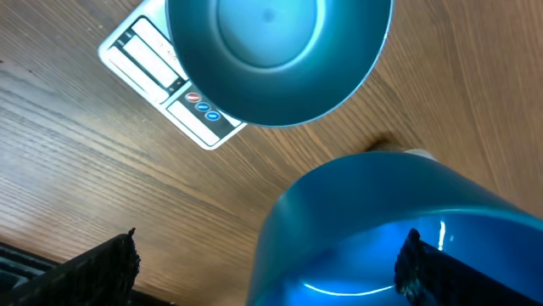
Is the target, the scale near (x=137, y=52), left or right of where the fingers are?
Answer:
Left
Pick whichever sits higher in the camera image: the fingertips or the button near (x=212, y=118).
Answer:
The button near (x=212, y=118)
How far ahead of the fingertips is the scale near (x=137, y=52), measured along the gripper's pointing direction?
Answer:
20.1 cm
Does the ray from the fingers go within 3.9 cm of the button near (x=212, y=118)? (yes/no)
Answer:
No
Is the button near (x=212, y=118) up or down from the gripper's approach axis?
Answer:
Down
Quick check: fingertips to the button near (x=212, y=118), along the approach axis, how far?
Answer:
22.2 cm
